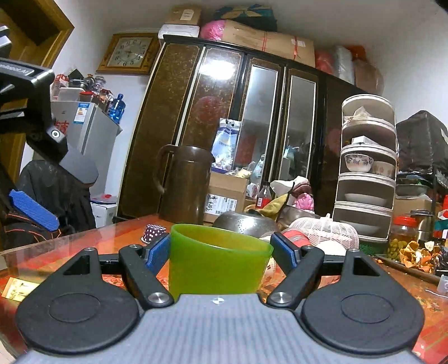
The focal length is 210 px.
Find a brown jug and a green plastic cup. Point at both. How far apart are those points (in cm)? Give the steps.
Brown jug: at (184, 193), depth ≈ 67.2 cm
Green plastic cup: at (210, 261), depth ≈ 10.2 cm
Gap in the image plane ≈ 11.4 cm
Depth gap = 67.2 - 10.2 = 57.0 cm
Straight-line distance = sqrt(gap in the image plane^2 + depth gap^2) = sqrt(11.4^2 + 57.0^2) = 58.1 cm
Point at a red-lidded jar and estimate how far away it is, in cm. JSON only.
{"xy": [397, 237], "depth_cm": 43.8}
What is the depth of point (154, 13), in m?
1.60
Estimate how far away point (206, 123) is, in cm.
133.8
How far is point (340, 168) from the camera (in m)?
0.70
